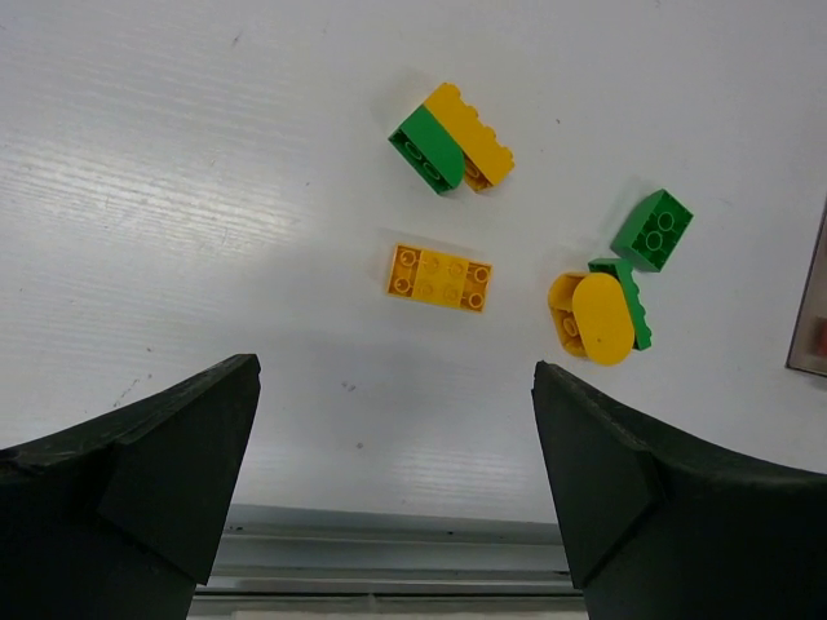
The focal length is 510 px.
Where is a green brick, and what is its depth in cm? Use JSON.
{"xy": [651, 229], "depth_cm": 34.4}
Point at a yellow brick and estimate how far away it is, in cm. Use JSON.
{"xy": [439, 277], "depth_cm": 30.9}
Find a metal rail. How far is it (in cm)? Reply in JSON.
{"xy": [388, 568], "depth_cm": 35.2}
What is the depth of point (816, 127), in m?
0.39
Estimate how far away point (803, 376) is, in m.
0.42
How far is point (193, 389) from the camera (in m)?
0.11
